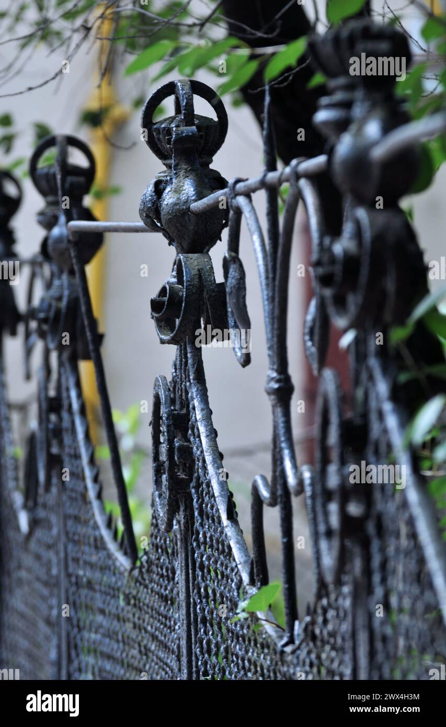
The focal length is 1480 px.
Please compute the straight-line distance between the circular metal ring seen at x=184, y=110 and the blurred leaf seen at x=208, y=54. Give it in m.
Answer:
About 0.18 m
Could you check which is nearer to the camera, the circular metal ring seen at x=184, y=110 or the forged metal post seen at x=65, y=293?
Answer:
The circular metal ring
For the blurred leaf seen at x=208, y=54 and the metal rod seen at x=212, y=197, whose distance to the camera is larger?
Answer:
The blurred leaf
what depth is the green foliage seen at x=149, y=56 at
Give it in m.
Answer:
About 1.49 m
Out of the surface at x=74, y=411 and the surface at x=380, y=164, which one is the farther away?
Answer:
The surface at x=74, y=411
Judging by depth only, is the surface at x=230, y=13 nearer to the viewer than the surface at x=214, y=317? Reply YES or NO.
Answer:
NO
